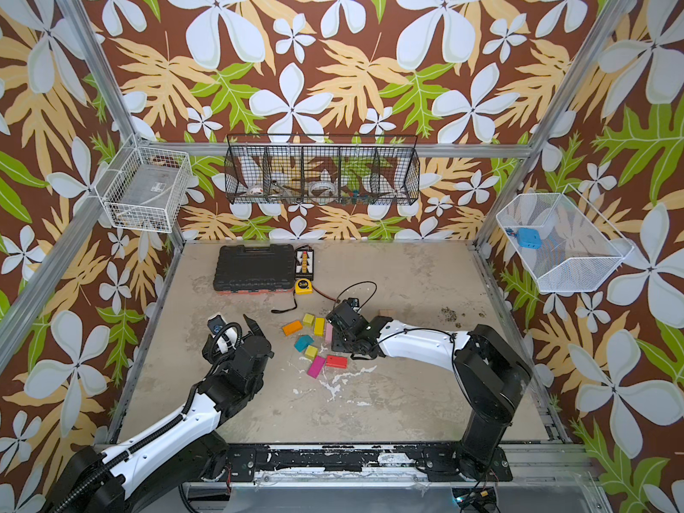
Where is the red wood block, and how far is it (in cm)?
(338, 362), 92.2 cm
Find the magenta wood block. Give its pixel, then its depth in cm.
(314, 369), 90.9 cm
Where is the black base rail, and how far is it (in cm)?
(428, 462), 75.7 cm
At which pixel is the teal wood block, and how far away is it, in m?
(302, 340), 0.937 m
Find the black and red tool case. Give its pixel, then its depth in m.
(240, 269), 1.098 m
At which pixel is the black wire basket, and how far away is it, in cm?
(278, 168), 99.2 cm
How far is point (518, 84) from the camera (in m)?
0.825
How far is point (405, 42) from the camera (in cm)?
74.7
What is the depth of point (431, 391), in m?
0.870
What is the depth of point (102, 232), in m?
0.810
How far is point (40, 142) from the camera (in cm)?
62.2
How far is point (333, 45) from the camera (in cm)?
74.7
